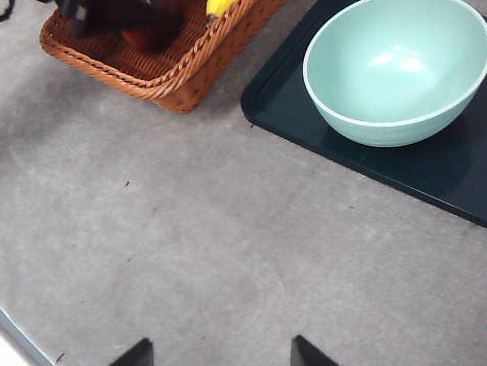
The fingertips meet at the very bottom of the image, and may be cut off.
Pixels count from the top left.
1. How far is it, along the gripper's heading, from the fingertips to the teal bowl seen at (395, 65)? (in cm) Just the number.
29.2
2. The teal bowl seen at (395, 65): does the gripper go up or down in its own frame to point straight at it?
up
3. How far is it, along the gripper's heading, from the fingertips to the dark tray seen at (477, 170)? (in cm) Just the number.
21.1
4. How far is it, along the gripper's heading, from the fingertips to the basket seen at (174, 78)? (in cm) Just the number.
28.7
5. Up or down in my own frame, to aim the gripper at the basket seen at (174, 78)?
up
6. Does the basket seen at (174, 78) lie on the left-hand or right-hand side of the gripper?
left
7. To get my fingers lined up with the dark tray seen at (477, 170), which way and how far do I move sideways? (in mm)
right: 176
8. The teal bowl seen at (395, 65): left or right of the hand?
right
